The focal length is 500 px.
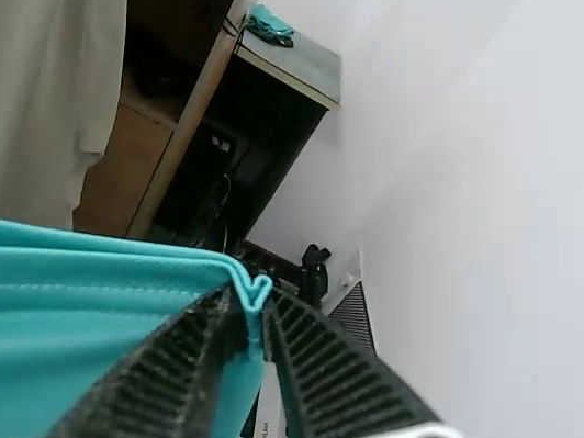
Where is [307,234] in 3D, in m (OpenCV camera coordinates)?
(0.043, 0.041, 1.338)

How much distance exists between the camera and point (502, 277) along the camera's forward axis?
73.6cm

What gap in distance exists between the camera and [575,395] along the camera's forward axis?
568 millimetres

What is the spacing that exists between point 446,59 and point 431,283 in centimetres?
47.8

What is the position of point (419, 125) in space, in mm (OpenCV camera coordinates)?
(278, -203, 1089)

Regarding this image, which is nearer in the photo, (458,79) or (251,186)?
(458,79)

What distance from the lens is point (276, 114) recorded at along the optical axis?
110.5 cm

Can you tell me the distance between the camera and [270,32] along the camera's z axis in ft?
3.41

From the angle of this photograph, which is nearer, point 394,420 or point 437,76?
point 394,420

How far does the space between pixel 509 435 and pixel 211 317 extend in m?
0.65

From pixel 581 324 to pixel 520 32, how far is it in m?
0.55

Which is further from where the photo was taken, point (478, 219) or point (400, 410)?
point (478, 219)

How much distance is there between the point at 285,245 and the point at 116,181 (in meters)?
0.56

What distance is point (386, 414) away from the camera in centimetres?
8.7

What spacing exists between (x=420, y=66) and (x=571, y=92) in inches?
16.74

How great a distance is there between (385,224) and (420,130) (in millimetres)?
219

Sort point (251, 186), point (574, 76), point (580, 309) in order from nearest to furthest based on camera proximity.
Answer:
point (580, 309) < point (574, 76) < point (251, 186)

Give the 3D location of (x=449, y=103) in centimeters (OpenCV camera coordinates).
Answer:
(32.0, -23.4, 101.9)

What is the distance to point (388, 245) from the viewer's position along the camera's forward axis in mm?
1082

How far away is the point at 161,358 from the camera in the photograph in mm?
97

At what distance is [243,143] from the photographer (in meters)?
1.15

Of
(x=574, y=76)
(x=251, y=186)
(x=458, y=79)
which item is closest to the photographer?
(x=574, y=76)

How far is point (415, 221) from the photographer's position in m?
1.01
